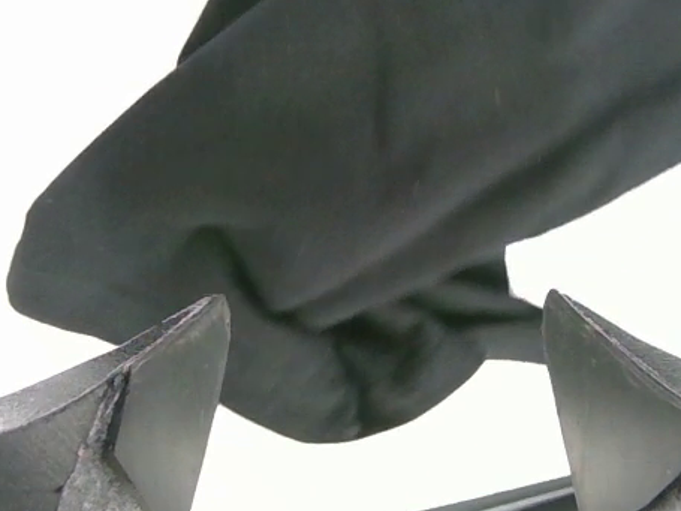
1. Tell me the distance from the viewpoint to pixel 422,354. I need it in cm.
28 cm
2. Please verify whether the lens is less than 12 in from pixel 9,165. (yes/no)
Yes
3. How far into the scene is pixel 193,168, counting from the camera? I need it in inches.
8 in
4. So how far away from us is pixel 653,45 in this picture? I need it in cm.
23 cm
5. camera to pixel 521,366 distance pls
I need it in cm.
31 cm
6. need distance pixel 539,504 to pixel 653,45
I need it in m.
0.28 m
